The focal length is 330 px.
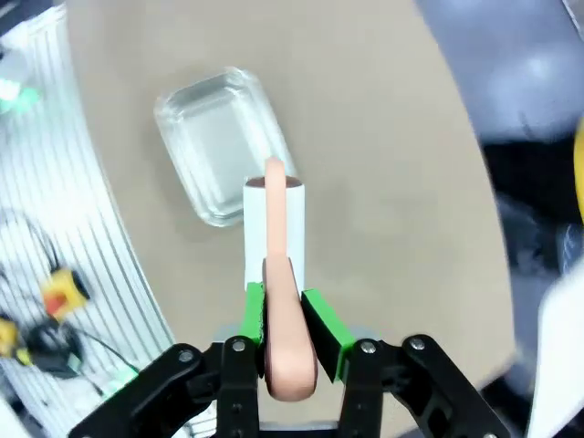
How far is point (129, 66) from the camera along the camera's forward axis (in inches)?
16.24

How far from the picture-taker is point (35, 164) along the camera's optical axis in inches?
20.43

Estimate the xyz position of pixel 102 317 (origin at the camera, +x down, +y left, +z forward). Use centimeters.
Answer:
(18.5, 37.9, 56.9)

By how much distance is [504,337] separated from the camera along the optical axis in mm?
557

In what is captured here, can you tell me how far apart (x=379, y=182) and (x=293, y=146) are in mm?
140

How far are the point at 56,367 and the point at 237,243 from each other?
47.8cm

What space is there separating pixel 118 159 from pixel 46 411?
0.654 meters

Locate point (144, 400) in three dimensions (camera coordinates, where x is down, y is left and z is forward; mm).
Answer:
(50, 42, 79)

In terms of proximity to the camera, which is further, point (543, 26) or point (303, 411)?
point (543, 26)

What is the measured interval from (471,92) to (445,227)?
125.1 cm

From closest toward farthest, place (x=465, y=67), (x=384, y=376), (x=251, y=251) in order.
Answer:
(x=384, y=376), (x=251, y=251), (x=465, y=67)

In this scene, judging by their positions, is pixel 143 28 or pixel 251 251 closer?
pixel 251 251

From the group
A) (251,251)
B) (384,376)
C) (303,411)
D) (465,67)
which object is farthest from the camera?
(465,67)

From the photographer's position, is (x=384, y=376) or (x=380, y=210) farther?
(x=380, y=210)

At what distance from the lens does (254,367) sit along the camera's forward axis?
0.314 feet

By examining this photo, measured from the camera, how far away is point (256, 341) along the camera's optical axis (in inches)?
4.33

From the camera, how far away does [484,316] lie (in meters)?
0.542

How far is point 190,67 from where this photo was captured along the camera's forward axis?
0.429m

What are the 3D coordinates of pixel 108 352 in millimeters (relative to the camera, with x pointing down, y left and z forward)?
(262, 377, 571)

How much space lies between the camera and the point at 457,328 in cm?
53.2

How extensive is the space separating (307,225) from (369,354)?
373 mm

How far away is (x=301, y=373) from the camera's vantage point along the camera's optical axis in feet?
0.354

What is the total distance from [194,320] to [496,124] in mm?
1654
